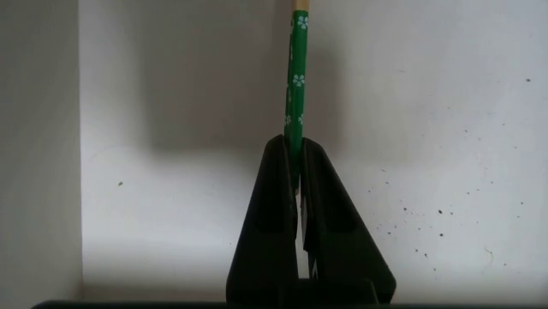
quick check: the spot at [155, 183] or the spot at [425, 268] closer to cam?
The nearer to the camera, of the spot at [155, 183] and the spot at [425, 268], is the spot at [155, 183].
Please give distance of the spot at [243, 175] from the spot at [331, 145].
From the spot at [243, 175] to the spot at [331, 145] it is 5.0 centimeters.
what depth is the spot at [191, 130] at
The spot at [191, 130] appears at a camera distance of 14.3 centimeters.
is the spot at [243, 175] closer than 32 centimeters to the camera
Yes.
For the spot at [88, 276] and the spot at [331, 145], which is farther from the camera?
Of the spot at [88, 276] and the spot at [331, 145], the one sitting further away is the spot at [88, 276].
